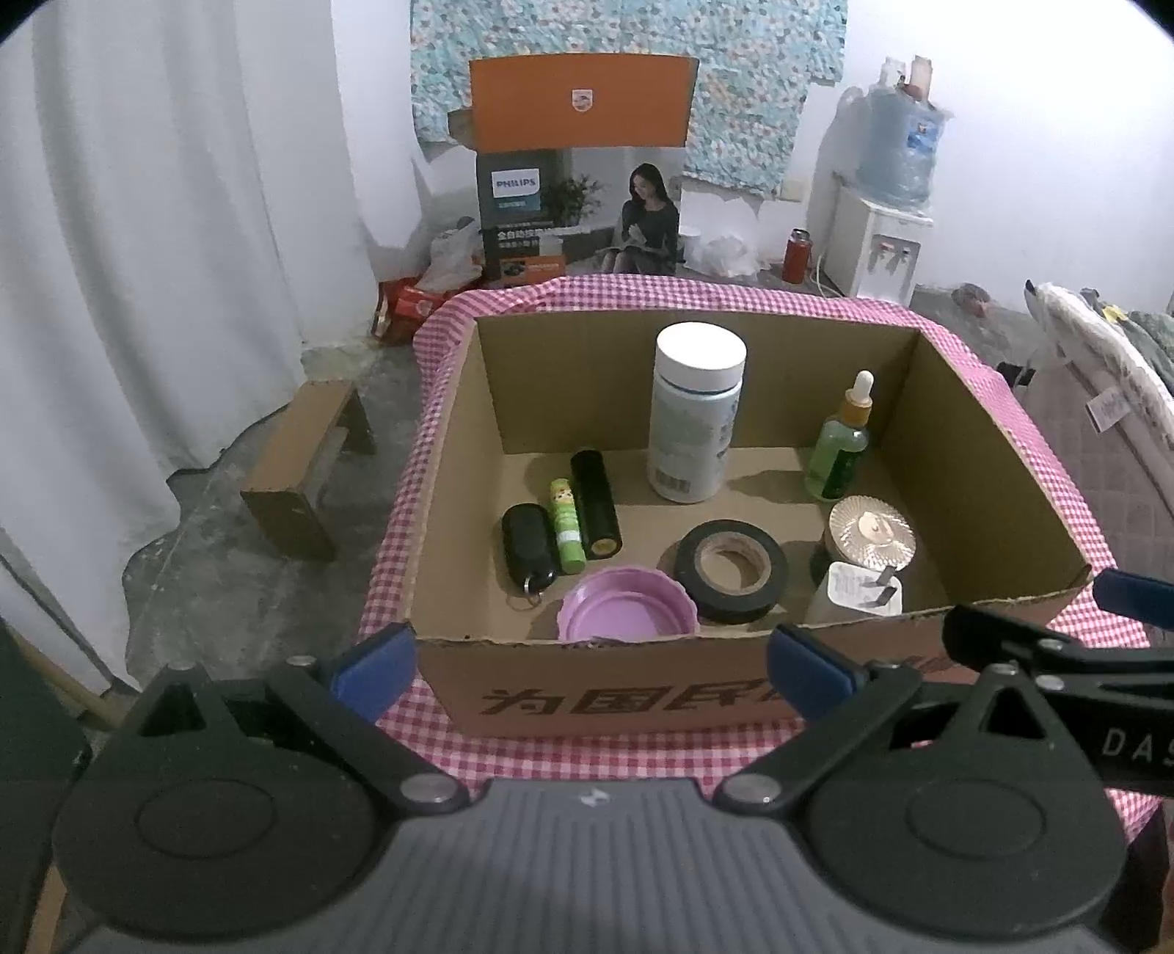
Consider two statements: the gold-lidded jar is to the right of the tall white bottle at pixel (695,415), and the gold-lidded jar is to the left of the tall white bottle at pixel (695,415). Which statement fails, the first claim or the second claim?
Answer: the second claim
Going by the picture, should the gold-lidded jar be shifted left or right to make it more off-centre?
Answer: right
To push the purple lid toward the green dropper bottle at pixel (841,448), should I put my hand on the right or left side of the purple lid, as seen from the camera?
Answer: left
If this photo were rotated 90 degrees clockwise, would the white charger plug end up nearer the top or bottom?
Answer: bottom
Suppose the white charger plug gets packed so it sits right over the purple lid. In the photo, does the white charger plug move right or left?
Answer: left
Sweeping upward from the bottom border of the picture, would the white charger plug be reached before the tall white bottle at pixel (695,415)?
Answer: yes
